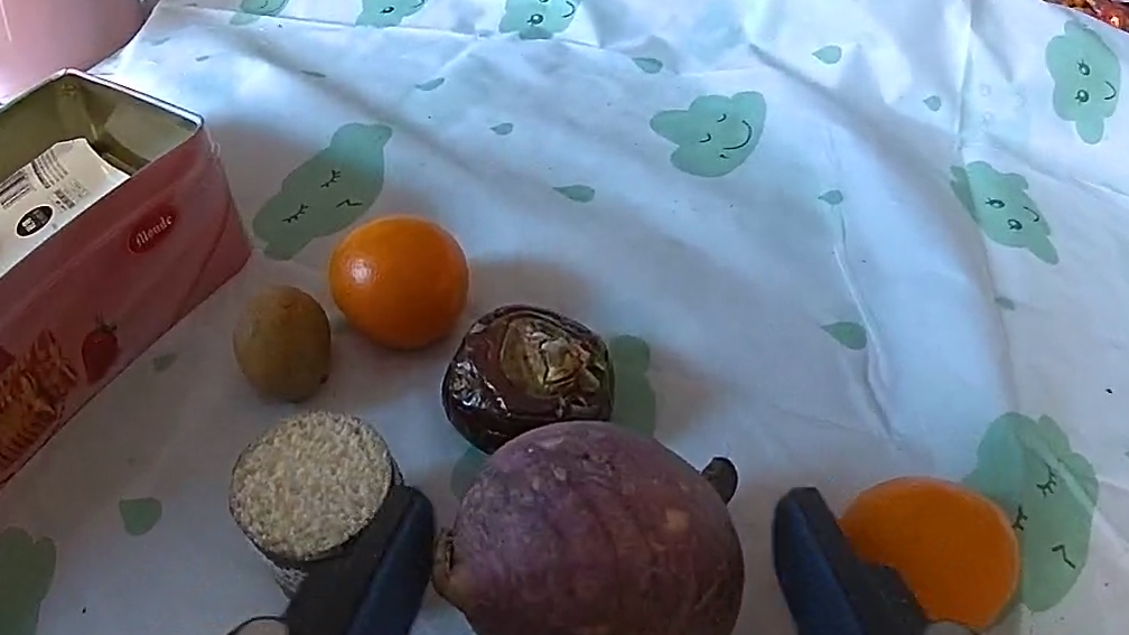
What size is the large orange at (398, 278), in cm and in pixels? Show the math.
Physical size ≈ 3.4 cm
Edge pixels: (398, 215), (398, 348)
Size in pixels = 348 − 215 = 133 px
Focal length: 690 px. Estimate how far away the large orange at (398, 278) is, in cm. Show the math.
Distance from the camera = focal length × physical size / size in pixels = 690 × 3.4 / 133 = 17.6 cm
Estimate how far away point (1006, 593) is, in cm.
11.0
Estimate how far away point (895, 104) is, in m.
0.288
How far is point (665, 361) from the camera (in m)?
0.177
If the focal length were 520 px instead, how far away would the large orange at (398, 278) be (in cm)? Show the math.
Distance from the camera = focal length × physical size / size in pixels = 520 × 3.4 / 133 = 13.3 cm
